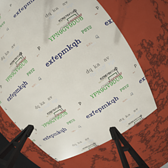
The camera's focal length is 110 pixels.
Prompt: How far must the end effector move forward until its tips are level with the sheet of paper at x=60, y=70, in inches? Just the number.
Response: 1.9

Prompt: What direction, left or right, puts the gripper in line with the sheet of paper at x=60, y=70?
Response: left

